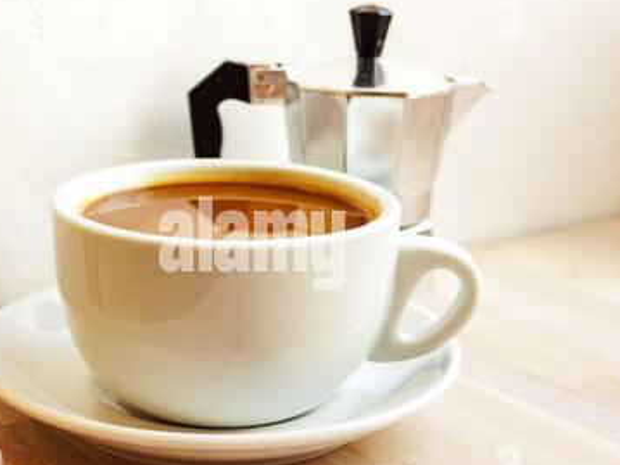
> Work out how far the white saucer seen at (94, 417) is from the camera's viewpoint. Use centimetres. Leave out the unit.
57.4
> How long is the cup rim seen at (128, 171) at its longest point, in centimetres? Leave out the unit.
12.5
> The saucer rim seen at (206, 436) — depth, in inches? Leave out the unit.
21.1
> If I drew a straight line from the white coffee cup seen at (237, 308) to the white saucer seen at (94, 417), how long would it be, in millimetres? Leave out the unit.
77
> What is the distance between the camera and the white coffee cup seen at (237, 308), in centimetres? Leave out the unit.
53.3
